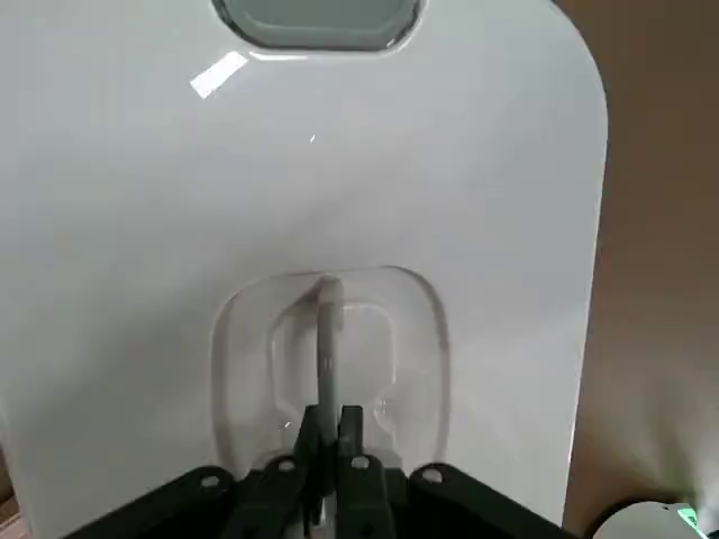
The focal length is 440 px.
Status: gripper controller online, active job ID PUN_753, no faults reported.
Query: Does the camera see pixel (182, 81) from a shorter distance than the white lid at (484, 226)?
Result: Yes.
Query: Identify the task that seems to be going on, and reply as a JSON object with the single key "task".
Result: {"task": "gripping the raised handle in the recess of a glossy white surface"}
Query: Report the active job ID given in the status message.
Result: The active job ID is PUN_753.
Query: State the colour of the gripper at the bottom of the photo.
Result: The gripper is black.
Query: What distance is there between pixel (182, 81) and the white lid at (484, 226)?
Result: Approx. 0.118 metres.
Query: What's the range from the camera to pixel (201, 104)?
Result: Approx. 0.140 metres.
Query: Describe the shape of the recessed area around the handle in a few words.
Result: A rounded rectangle
